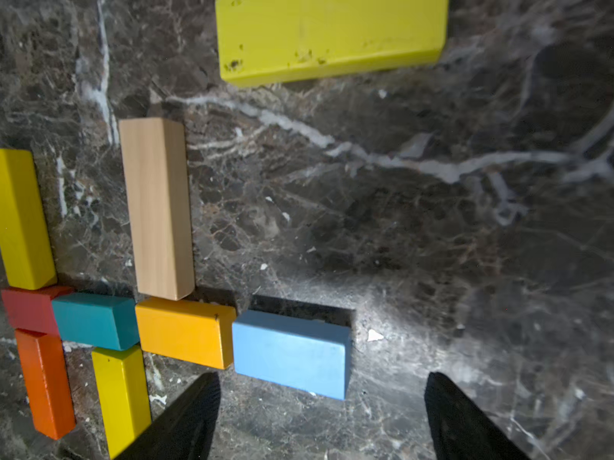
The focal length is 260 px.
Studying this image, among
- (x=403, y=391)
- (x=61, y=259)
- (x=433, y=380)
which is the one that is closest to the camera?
(x=433, y=380)

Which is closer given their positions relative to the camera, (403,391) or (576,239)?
(576,239)

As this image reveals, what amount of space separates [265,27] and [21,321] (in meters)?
0.261

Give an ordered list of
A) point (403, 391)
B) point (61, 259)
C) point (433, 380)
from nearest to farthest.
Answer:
point (433, 380)
point (403, 391)
point (61, 259)

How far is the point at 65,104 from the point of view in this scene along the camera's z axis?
171 millimetres

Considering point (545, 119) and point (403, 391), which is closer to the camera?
point (545, 119)

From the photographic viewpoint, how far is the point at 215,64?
0.431ft

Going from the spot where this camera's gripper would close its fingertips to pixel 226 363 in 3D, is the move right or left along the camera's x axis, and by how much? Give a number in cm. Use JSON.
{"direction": "left", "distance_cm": 5.0}

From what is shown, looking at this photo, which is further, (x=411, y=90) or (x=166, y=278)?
(x=166, y=278)

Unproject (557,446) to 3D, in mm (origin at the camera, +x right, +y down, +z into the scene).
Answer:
(108, 87, 103)

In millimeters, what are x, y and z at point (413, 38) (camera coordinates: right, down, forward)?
(37, -61, 88)

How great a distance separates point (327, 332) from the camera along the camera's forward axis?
0.403 feet

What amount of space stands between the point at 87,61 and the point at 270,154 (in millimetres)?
127

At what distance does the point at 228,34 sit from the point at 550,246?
0.496ft

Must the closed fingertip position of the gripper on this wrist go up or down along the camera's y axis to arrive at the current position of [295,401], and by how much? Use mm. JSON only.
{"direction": "down", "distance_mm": 39}

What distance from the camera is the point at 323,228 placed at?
12.5cm

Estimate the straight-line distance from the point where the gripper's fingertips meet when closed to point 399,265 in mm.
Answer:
57

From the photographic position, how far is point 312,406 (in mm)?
144

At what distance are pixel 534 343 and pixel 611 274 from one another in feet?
0.118

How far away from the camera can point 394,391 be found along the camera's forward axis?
12.5cm

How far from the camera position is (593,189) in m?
0.087

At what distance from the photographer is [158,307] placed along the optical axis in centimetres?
15.4

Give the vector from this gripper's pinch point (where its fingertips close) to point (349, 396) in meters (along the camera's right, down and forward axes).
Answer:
(0.017, 0.030, 0.041)

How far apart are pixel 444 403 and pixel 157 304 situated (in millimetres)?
152

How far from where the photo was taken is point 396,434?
5.05 inches

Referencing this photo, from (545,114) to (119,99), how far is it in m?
0.206

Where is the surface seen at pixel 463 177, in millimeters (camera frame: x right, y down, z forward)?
(63, -19, 101)
